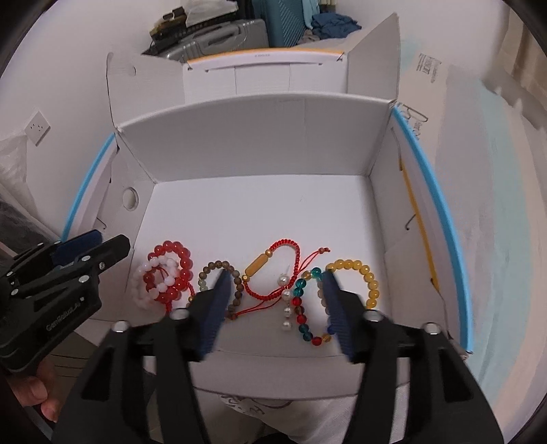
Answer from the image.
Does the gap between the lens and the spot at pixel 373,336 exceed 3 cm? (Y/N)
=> Y
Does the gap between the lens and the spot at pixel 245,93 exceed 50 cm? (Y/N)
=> N
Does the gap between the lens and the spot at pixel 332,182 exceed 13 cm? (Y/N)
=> Y
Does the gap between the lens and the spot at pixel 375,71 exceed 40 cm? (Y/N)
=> N
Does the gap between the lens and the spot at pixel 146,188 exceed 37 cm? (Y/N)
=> N
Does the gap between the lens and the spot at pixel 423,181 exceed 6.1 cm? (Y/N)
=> Y
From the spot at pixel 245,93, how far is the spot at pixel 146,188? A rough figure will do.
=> ~27 cm
